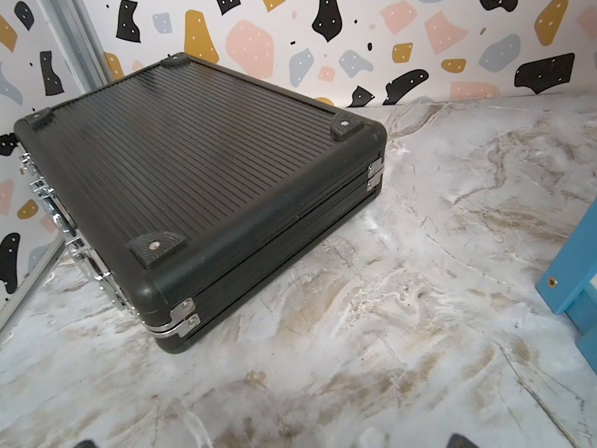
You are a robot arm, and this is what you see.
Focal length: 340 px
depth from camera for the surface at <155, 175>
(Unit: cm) 23.2 centimeters
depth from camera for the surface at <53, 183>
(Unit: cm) 23.5 centimeters
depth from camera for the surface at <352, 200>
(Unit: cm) 26.0 centimeters
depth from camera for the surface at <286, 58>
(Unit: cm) 41.0 centimeters
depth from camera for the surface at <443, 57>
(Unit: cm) 40.7 centimeters
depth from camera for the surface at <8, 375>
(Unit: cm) 19.7 centimeters
